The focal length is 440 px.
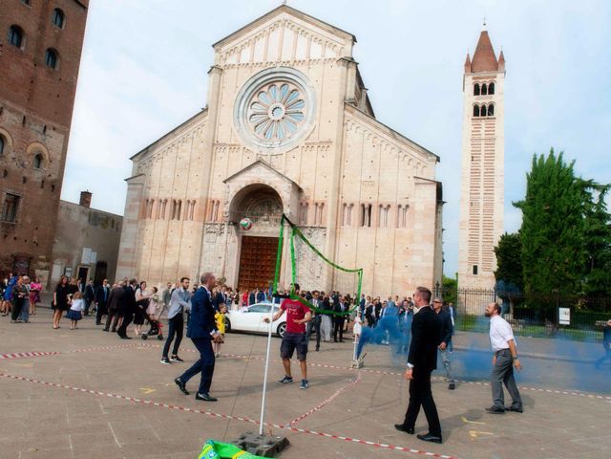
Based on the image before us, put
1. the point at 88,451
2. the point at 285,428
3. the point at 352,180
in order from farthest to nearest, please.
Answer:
the point at 352,180 > the point at 285,428 > the point at 88,451

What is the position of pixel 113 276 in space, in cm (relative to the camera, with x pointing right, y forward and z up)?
(-1517, 3434, -373)

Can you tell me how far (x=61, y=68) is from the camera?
2905 cm

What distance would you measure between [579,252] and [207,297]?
35085 millimetres

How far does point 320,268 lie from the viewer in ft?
75.8

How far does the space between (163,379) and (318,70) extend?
21868mm

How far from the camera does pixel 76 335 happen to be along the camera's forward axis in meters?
12.5

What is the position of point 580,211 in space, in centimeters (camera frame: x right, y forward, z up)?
(2251, 3559, 144)

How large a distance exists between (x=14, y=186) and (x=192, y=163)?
35.1ft

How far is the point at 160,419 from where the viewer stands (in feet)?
17.3

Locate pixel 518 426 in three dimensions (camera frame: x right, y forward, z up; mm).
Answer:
(3006, 6137, -2777)

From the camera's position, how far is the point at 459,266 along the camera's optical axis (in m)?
43.0

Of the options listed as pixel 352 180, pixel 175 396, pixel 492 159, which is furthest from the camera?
pixel 492 159

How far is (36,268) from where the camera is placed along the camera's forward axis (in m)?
27.1

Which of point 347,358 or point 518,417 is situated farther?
point 347,358

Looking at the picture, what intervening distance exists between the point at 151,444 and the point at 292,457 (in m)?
1.45

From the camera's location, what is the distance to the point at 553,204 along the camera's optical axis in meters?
35.2

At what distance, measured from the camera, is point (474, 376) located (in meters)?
10.2

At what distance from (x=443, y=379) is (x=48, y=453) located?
799 cm

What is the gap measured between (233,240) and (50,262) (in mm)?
13134

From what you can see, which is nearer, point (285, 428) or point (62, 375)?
point (285, 428)

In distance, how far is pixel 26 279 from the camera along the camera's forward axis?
1485cm

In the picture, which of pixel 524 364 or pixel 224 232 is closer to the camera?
pixel 524 364
